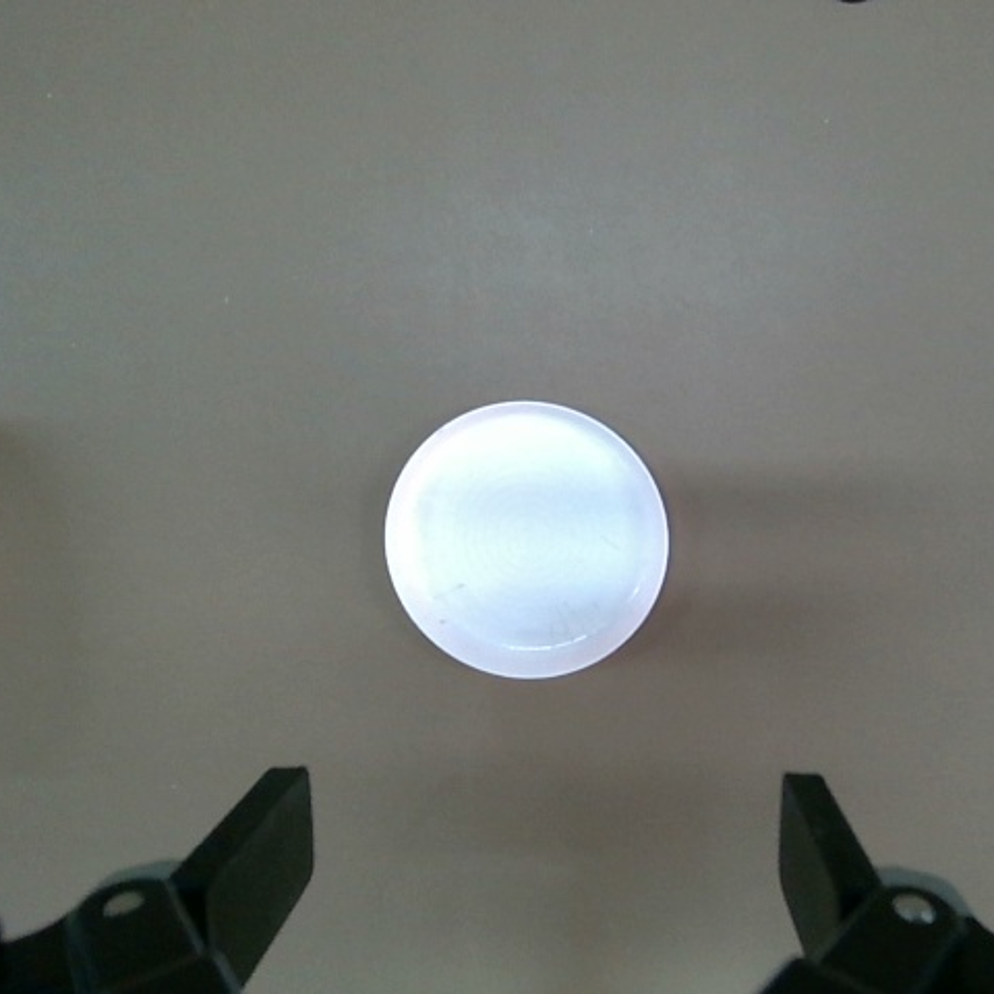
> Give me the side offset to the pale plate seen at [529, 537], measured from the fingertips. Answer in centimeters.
It's 3.7 cm left.
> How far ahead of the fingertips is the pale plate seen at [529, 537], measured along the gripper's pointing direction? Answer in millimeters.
374 mm from the fingertips.
